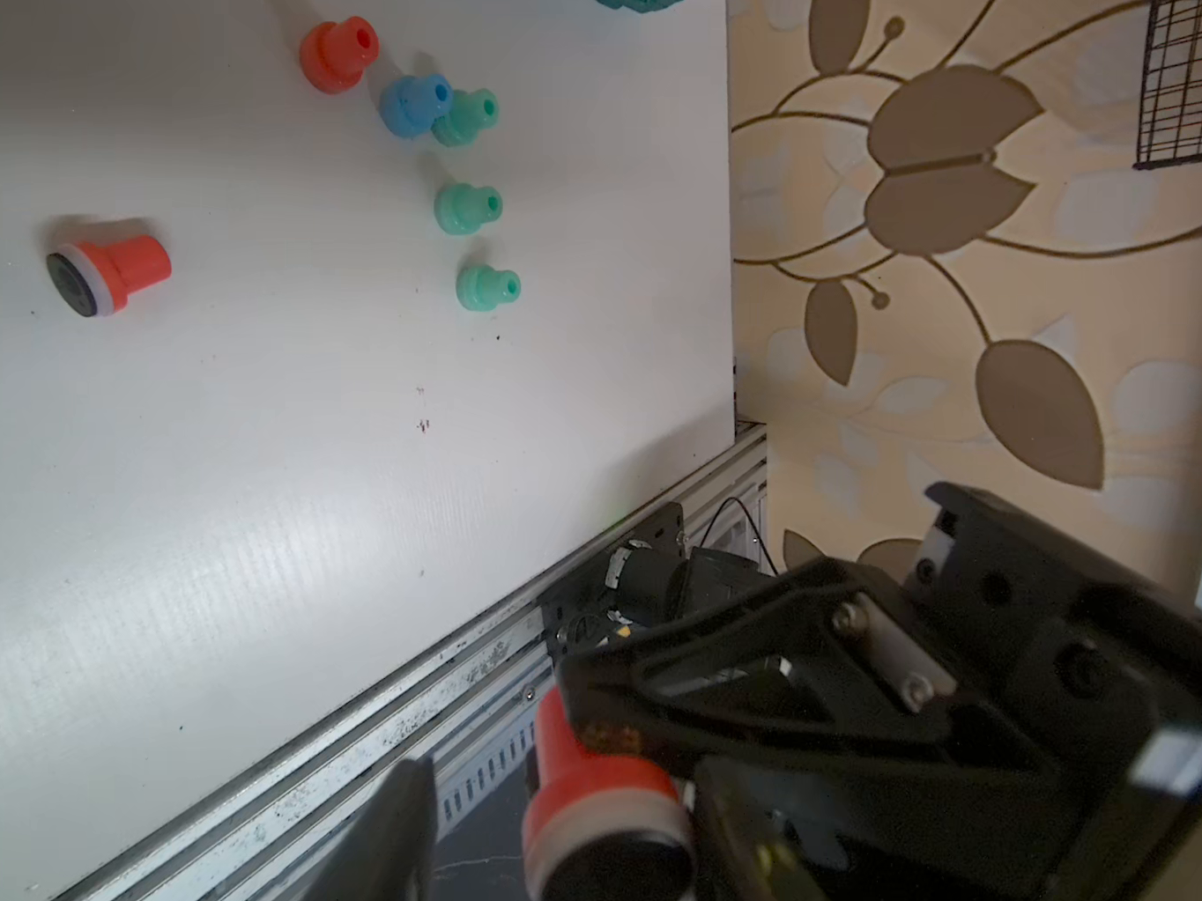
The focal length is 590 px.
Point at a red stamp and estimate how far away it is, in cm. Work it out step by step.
Location: (338, 54)
Edge pixels: (309, 82), (368, 22)
Size in pixels = √((368 − 309)² + (82 − 22)²) = 84 px
Actual size ≈ 4.0 cm
Depth = focal length × actual size / size in pixels = 590 × 4.0 / 84 = 28.1 cm
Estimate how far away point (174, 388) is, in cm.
26.1
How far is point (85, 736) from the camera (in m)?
0.25
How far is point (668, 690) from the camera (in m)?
0.11
